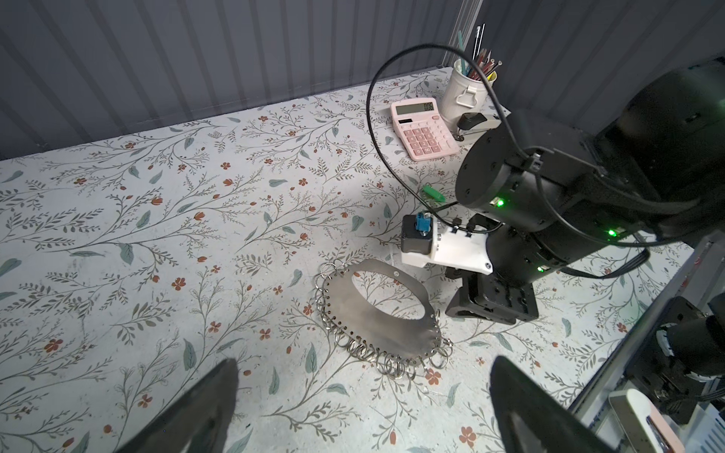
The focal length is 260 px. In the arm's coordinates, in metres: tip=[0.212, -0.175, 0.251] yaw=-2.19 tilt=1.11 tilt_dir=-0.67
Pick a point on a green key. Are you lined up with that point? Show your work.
Green key: pixel (433, 193)
Going straight down, the gripper lands at: (338, 413)
Gap right in the picture ≈ 0.162 m
Gap up in the picture ≈ 0.315 m
Picture right, in the arm's axes = (cos(yaw), sin(yaw)) = (cos(-2.19), sin(-2.19)) = (-0.580, -0.814)
Picture up, in the arm's axes = (-sin(yaw), cos(yaw)) = (0.814, -0.580)
Move = gap right × picture right + gap up × picture up = 0.162 × (-0.580, -0.814) + 0.315 × (0.814, -0.580) = (0.162, -0.315) m
Target = tip + move = (0.212, -0.175) + (0.162, -0.315) = (0.374, -0.490) m
Length of the move = √(0.162² + (-0.315)²) = 0.354 m
Lined up (within 0.02 m)? 0.354 ≥ 0.02, so no
